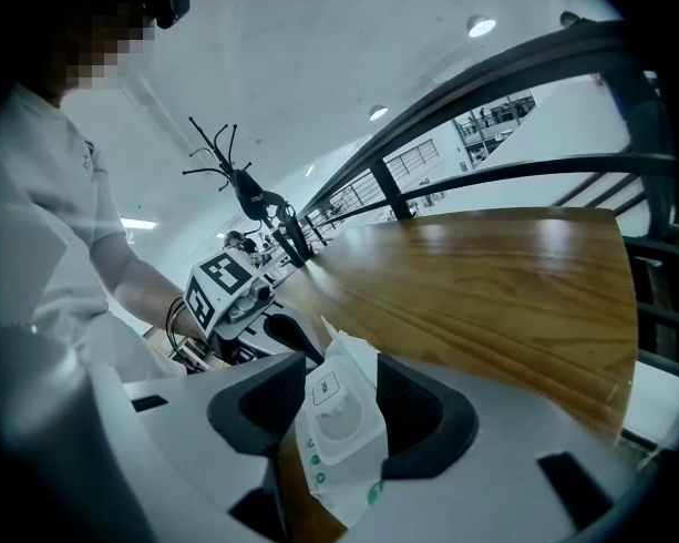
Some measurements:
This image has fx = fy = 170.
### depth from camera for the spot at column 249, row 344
Approx. 17.3 cm.

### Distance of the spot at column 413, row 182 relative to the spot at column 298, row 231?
Approx. 570.4 cm.

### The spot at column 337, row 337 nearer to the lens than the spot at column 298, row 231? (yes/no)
Yes.

